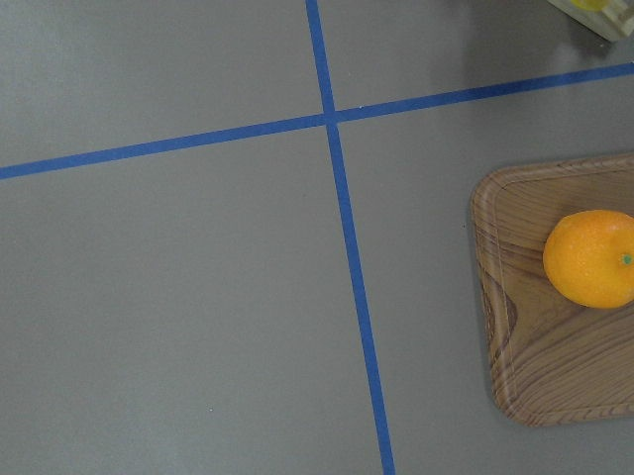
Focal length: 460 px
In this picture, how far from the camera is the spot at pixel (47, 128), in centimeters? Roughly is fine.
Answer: 40 cm.
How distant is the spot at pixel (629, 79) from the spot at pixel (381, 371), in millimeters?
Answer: 328 mm.
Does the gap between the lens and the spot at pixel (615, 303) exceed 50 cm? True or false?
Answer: False.
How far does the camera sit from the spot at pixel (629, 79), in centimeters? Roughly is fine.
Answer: 39 cm.
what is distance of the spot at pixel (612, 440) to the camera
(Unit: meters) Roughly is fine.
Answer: 0.39 m.
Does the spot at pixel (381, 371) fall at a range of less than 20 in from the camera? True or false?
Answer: True.
